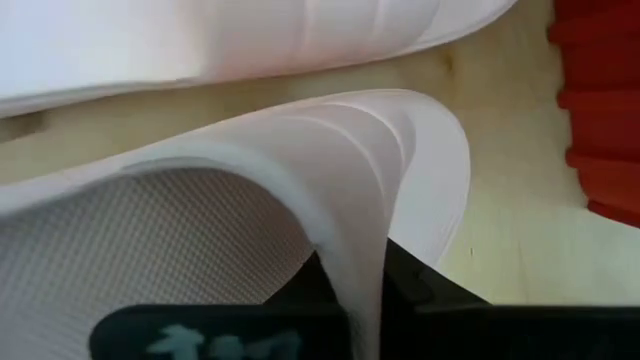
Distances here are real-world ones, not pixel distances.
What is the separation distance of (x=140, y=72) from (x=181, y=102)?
0.060 ft

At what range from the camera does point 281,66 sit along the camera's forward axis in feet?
0.451

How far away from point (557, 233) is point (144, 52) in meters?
0.221

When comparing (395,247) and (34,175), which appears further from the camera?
(34,175)

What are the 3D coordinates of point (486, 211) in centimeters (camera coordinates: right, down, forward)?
(8.6, 1.5, 16.8)

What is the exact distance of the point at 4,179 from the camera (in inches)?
4.92

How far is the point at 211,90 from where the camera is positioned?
137 millimetres

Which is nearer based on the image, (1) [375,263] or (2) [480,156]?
(1) [375,263]

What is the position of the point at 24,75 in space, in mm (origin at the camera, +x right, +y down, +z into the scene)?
(-106, -38, 115)

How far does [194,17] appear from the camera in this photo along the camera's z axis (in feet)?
0.395

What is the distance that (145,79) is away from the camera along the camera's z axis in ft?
0.405

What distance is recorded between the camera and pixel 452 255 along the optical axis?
0.169 metres

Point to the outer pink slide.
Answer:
[330,190]

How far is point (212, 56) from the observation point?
0.413ft

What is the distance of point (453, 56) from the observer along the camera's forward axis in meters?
0.154

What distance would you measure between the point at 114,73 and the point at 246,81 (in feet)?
0.162

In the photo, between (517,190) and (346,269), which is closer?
(346,269)

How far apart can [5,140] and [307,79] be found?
0.120m
